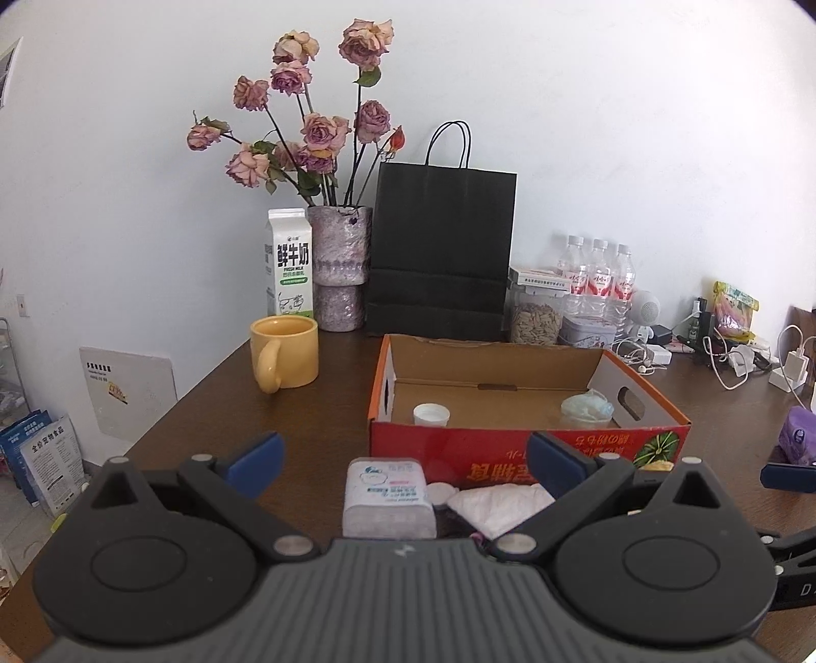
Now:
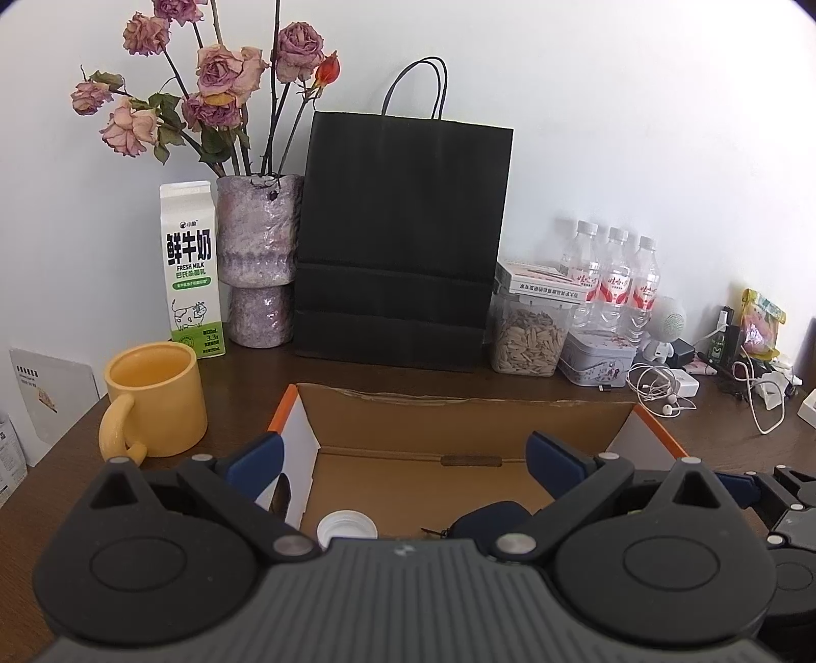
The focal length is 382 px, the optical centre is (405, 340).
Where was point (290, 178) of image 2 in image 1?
[364, 209]
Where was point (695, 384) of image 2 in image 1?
[668, 354]
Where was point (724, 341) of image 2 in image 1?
[699, 325]
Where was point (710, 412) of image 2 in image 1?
[684, 377]
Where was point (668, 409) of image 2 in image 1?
[643, 369]
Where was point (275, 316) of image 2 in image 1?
[351, 308]
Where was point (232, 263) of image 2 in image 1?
[322, 268]
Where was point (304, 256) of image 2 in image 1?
[374, 264]
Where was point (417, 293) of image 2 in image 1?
[454, 289]
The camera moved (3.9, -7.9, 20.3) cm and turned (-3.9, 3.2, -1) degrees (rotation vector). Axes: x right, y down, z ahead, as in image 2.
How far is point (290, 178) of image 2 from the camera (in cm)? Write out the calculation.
In image 1: (364, 209)
Lens distortion: too large to triangulate
Estimated depth ≈ 43.9 cm
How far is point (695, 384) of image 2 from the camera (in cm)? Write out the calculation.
In image 1: (668, 354)
Lens distortion: too large to triangulate
Estimated depth ≈ 48.7 cm
